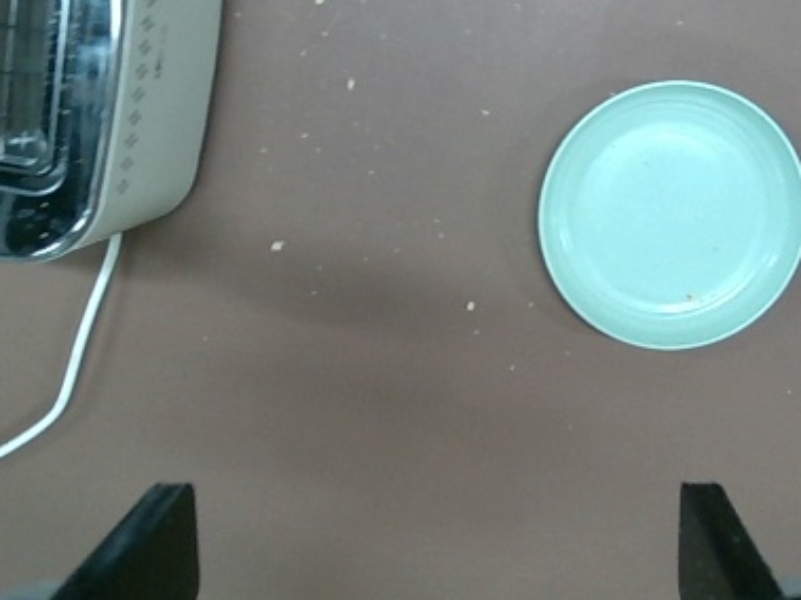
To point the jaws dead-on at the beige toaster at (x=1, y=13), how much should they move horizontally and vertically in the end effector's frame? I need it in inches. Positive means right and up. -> (-9.7, 5.2)
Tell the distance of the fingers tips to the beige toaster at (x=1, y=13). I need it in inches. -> 15.3
